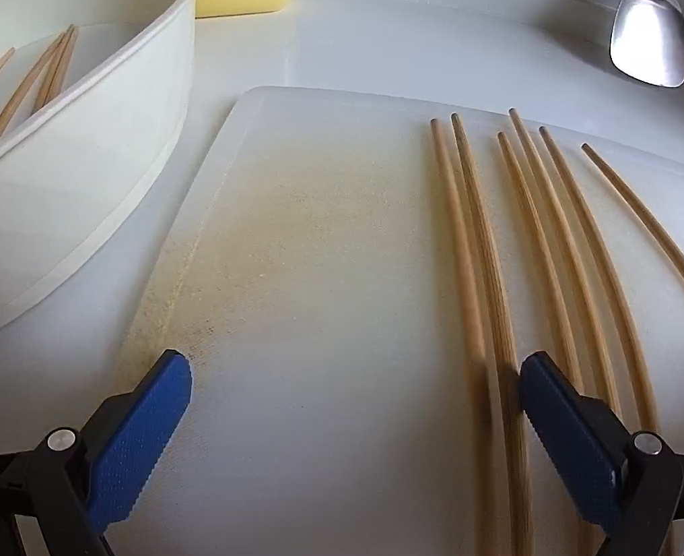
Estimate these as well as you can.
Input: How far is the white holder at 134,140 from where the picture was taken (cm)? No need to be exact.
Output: 13 cm.
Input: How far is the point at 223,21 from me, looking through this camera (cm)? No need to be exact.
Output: 28 cm.
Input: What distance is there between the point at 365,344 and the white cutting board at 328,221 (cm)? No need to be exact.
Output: 5 cm.
